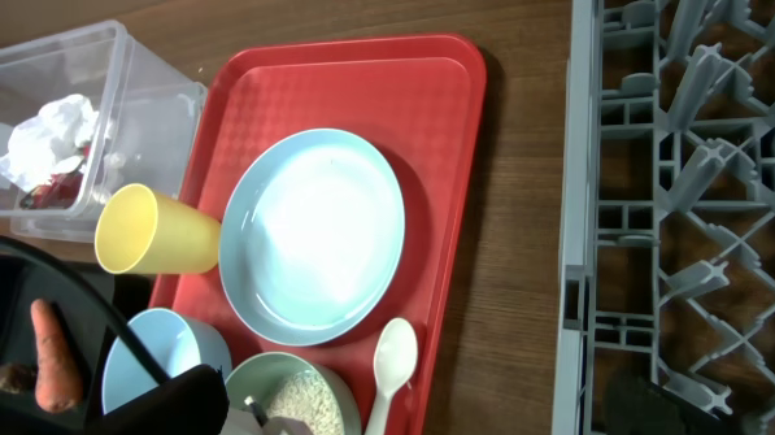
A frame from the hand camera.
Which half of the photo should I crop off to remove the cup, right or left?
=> left
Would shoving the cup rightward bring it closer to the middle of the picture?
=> yes
